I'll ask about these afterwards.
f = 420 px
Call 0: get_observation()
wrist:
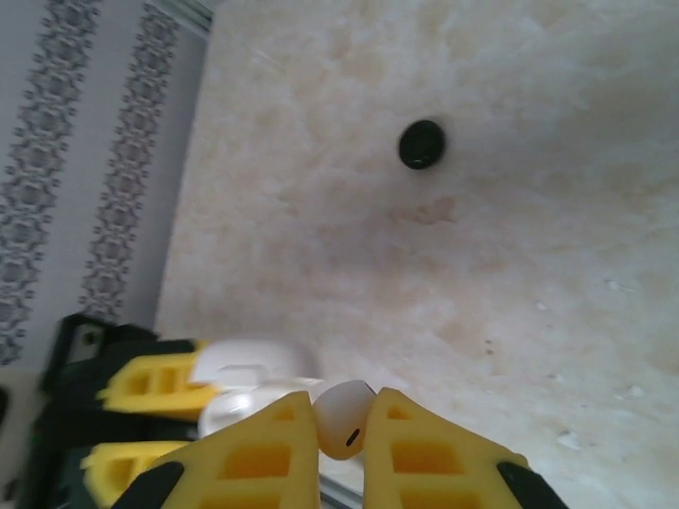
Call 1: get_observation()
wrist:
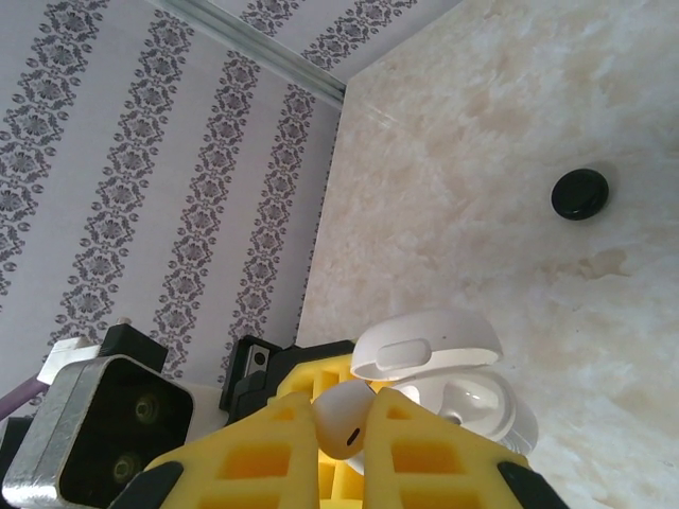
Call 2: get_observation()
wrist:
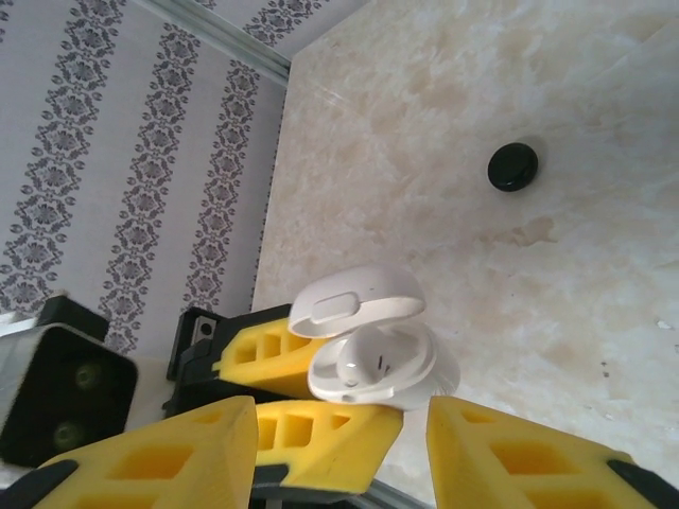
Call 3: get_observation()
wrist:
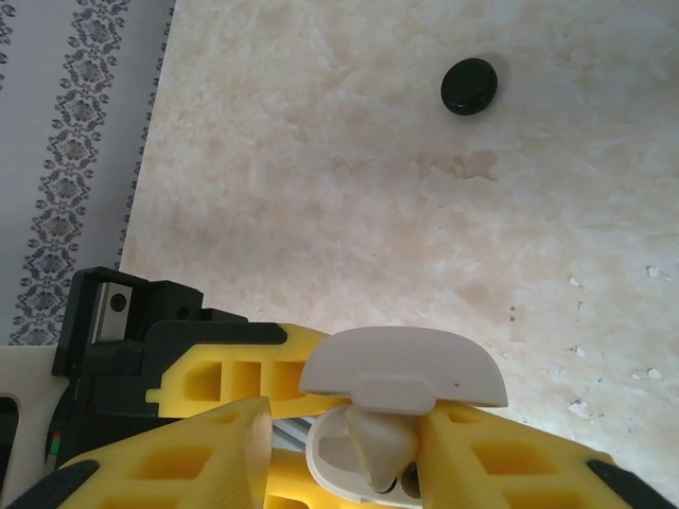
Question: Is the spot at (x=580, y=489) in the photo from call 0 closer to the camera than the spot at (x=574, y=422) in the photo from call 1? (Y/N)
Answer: Y

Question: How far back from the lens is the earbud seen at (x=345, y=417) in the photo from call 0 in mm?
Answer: 86

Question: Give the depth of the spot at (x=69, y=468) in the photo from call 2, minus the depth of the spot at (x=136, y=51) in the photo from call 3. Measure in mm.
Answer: -607

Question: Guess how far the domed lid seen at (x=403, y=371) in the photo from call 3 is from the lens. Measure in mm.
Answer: 83

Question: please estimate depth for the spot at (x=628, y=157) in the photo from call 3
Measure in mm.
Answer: 313

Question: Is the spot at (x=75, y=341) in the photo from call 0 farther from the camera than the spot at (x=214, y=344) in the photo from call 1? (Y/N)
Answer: N

